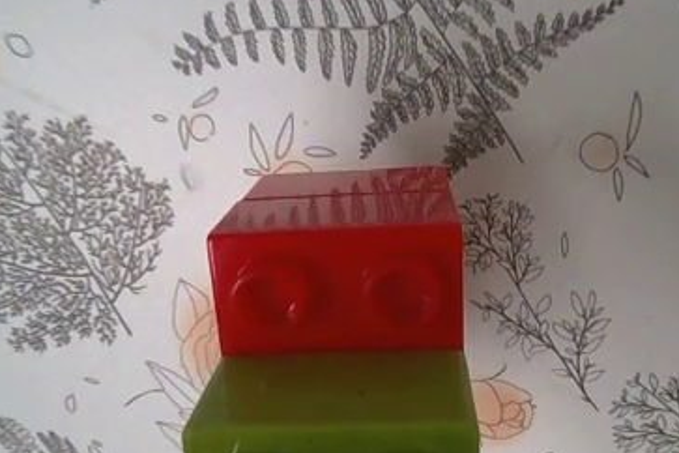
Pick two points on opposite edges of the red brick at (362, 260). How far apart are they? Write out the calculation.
Physical span ≈ 3.2 cm
Endpoints: (210, 264), (463, 258)
Span in the image = √((463 − 210)² + (264 − 258)²) = 253 px
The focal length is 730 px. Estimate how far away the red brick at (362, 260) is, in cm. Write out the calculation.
Depth = focal length × physical span / span in the image = 730 × 3.2 / 253 = 9.2 cm
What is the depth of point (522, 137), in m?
0.157
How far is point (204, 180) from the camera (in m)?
0.169
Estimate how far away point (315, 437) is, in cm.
7.9
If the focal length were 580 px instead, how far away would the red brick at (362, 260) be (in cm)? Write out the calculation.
Depth = focal length × physical span / span in the image = 580 × 3.2 / 253 = 7.3 cm
